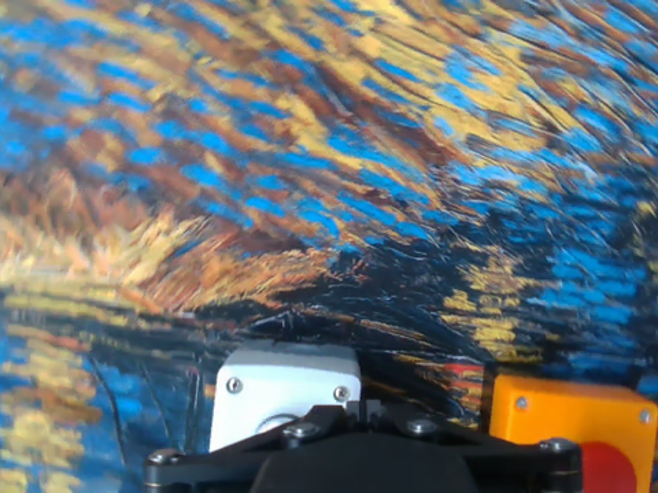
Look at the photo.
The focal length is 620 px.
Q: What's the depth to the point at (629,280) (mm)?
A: 368
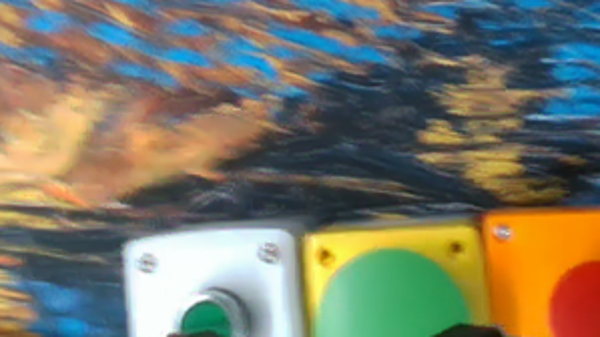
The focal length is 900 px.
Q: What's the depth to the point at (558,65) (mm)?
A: 379
